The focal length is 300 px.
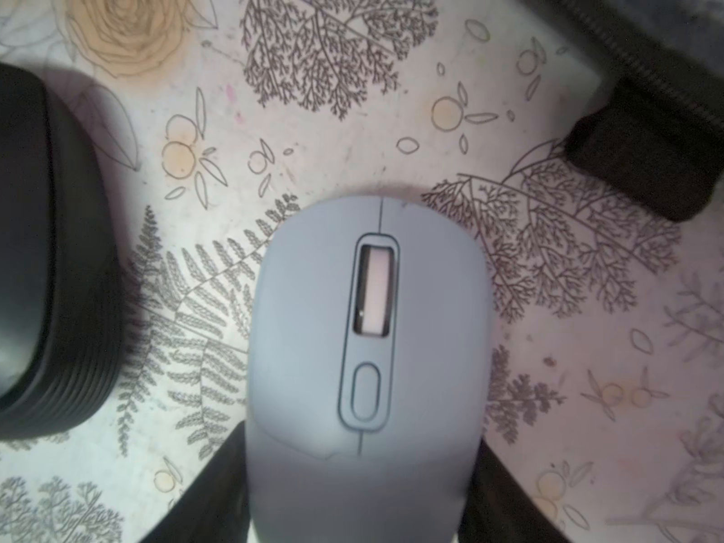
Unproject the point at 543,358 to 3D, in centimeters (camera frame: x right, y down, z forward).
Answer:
(5.7, 2.5, 9.8)

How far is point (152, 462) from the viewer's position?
3.98 inches

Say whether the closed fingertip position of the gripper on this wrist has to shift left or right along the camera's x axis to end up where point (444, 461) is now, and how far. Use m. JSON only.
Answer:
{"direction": "right", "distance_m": 0.021}

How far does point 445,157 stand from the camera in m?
0.092

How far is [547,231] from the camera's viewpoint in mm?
94

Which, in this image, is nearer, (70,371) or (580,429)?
(70,371)

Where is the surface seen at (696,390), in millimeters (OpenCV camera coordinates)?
(105, 35, 99)

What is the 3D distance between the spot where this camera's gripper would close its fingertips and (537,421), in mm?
59

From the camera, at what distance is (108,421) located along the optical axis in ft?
0.326

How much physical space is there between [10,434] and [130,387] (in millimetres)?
27

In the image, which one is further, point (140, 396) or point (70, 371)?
point (140, 396)

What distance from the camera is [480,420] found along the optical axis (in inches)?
2.79

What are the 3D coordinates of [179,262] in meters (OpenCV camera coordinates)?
(-0.058, -0.003, 0.095)

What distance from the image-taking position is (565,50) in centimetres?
8.9

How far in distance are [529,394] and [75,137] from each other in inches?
5.85

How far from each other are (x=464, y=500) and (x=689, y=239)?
9.8 cm

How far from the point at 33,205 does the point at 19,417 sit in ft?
0.163

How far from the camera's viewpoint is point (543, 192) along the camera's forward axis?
93 millimetres

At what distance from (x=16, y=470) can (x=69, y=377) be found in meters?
0.063

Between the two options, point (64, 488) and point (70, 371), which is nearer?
point (70, 371)

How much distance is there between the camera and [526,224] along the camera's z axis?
0.094 meters

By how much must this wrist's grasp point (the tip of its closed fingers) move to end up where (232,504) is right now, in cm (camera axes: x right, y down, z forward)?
(-3.0, 0.4, -2.0)

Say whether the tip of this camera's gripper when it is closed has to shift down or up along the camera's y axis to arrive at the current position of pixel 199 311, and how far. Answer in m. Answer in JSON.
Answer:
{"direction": "up", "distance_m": 0.038}

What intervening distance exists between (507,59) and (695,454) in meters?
0.129

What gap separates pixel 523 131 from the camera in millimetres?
91
